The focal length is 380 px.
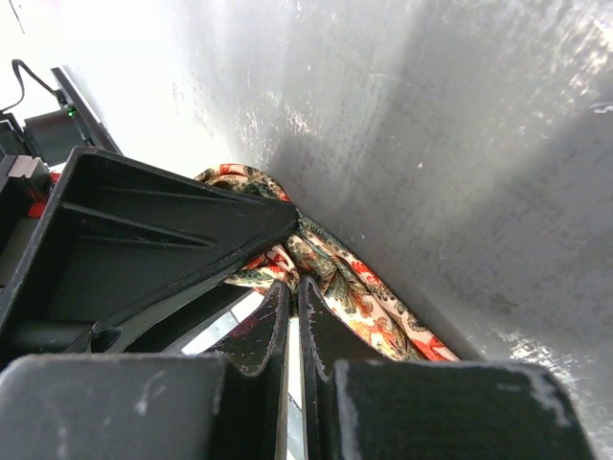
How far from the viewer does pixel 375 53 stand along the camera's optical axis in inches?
3.49

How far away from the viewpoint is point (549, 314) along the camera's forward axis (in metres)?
0.083

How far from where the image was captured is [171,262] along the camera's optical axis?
12.5 cm

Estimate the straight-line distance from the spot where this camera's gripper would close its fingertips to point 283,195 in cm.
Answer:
3.6

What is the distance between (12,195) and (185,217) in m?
0.055

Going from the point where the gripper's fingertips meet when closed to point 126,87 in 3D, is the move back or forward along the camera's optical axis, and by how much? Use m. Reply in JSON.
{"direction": "forward", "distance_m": 0.128}

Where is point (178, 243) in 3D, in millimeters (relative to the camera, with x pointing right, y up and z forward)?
(-44, -4, 129)

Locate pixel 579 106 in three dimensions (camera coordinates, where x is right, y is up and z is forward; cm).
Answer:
(4.5, 2.1, 6.1)

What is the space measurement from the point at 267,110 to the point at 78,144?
422 mm

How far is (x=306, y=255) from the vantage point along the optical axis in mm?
142

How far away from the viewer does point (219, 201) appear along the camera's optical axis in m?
0.141

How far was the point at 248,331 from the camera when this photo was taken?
91 millimetres

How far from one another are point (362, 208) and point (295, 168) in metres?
0.034

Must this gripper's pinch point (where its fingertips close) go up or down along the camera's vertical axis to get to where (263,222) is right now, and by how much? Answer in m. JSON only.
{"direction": "up", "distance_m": 0.024}

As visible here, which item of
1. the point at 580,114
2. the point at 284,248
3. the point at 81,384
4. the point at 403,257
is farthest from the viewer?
the point at 284,248

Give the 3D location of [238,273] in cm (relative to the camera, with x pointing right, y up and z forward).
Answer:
(-2.7, -1.6, 14.6)

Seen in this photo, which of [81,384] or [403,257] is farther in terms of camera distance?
[403,257]

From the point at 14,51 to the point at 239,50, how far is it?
711 millimetres

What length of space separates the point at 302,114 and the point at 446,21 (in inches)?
2.27

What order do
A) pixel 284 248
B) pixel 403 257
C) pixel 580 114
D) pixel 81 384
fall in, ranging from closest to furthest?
pixel 81 384 → pixel 580 114 → pixel 403 257 → pixel 284 248

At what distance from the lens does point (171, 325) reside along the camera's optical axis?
0.484ft

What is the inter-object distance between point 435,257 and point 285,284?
0.054 metres

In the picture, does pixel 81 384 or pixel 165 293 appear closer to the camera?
pixel 81 384

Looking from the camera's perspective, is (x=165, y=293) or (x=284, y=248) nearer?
(x=165, y=293)

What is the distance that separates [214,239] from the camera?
0.132 meters

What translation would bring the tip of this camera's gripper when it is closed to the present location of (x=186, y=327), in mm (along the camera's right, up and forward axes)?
(-44, -17, 1)

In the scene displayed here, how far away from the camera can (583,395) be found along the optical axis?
8.5 cm
